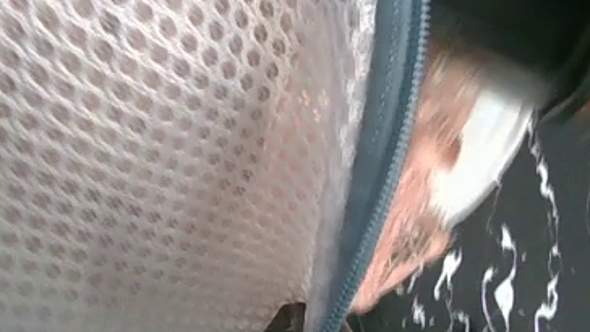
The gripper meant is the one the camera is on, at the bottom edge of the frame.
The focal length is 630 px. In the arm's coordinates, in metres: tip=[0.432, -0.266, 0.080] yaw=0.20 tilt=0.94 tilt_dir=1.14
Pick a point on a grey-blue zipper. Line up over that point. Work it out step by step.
Grey-blue zipper: at (397, 109)
Going straight down, the gripper lands at: (240, 295)
Error right in the picture ≈ -0.010 m, ignoring height (the point only appears right of the landing spot because of the viewpoint)
Error up in the picture ≈ 0.048 m
Picture right, in the arm's axes = (cos(yaw), sin(yaw)) = (cos(0.20), sin(0.20)) = (0.980, 0.199)
Picture up, in the arm's axes = (-sin(yaw), cos(yaw)) = (-0.199, 0.980)
Move = error right × picture right + error up × picture up = -0.010 × (0.980, 0.199) + 0.048 × (-0.199, 0.980) = (-0.019, 0.045) m
Target = tip + move = (0.432, -0.266) + (-0.019, 0.045) = (0.413, -0.221) m
Length of the move = √((-0.019)² + 0.045²) = 0.049 m
Lined up before the move (within 0.02 m)? 0.049 ≥ 0.02, so no
